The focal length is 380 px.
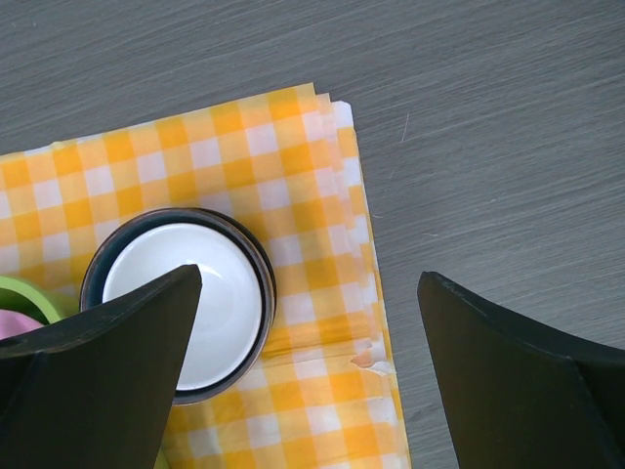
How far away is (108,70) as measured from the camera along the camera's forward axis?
1.180 ft

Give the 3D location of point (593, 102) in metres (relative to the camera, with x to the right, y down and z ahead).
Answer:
(0.234, -0.111, 0.318)

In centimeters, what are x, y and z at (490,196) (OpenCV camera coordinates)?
(14.9, -3.1, 32.1)

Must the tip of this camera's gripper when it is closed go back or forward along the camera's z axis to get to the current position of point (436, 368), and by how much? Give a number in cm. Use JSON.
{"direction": "back", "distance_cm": 1.9}

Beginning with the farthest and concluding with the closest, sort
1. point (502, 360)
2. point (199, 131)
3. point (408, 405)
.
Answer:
point (199, 131) > point (408, 405) > point (502, 360)

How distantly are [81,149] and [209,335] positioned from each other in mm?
221

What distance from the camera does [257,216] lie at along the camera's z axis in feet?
1.095

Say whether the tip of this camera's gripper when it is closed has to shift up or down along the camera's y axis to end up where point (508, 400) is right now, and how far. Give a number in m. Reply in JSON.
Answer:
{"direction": "down", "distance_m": 0.018}

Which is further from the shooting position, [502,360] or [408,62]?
[408,62]

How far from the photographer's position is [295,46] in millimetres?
342

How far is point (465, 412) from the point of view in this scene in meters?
0.105

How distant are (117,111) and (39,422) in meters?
0.353

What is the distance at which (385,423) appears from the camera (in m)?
0.318

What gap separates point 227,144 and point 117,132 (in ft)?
0.348

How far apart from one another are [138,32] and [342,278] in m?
0.299

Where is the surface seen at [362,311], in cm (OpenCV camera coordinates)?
(4.1, 6.5, 32.4)

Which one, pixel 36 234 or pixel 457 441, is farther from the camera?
pixel 36 234

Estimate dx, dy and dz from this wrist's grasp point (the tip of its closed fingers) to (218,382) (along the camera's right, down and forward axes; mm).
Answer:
(-64, 85, 114)

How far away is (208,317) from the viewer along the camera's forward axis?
27.9 centimetres

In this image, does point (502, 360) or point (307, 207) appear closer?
point (502, 360)

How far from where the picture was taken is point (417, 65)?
33.2 cm

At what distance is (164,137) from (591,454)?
1.176 ft

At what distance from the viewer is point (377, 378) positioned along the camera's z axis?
32.1 cm

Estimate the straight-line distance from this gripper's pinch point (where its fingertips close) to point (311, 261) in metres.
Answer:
0.179

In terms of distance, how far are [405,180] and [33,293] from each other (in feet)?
0.968

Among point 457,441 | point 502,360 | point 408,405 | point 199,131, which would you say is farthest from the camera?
point 199,131

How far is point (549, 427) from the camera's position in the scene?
6.9 centimetres
